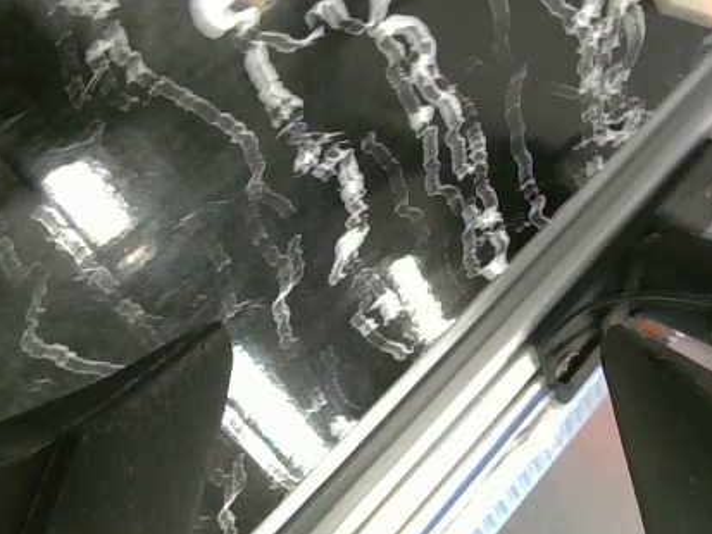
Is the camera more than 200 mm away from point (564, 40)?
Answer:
yes
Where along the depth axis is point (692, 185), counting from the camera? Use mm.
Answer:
The camera is 409 mm from point (692, 185).
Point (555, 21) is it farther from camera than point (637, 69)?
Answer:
no
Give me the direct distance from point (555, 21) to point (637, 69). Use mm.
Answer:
They're about 80 mm apart.
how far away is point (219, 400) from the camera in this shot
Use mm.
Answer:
Maybe 146 mm.
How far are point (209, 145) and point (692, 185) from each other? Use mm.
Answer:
Straight line: 327 mm.
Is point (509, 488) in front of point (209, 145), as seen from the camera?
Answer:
no
